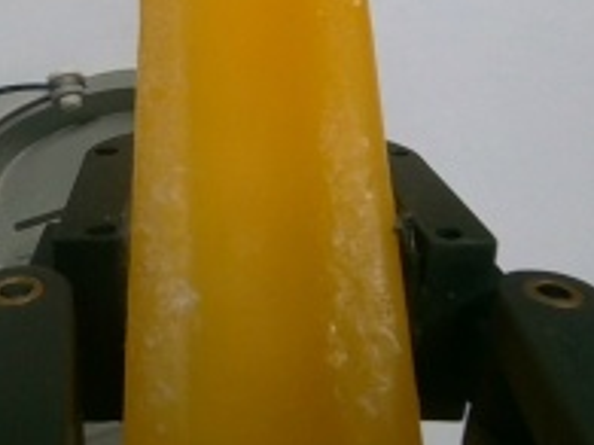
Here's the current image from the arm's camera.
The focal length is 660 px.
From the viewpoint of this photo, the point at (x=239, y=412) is 7.1 centimeters away.
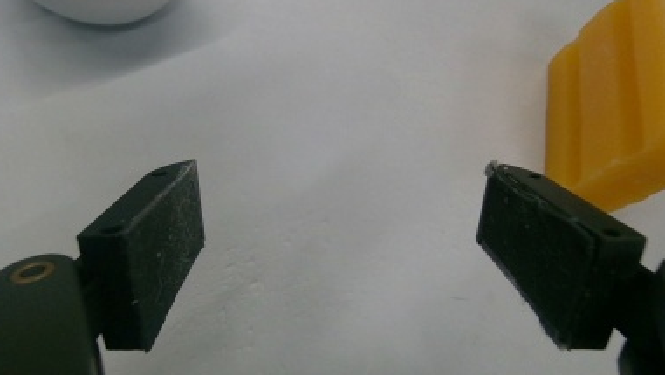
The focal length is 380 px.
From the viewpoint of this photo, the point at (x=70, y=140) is 16.5 centimeters away.
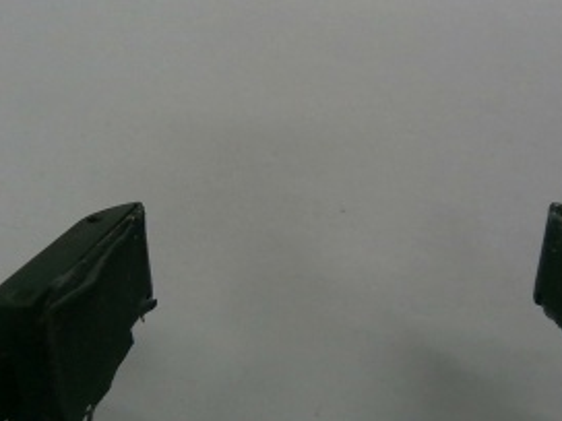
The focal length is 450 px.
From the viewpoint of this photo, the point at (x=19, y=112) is 16.8 centimeters away.
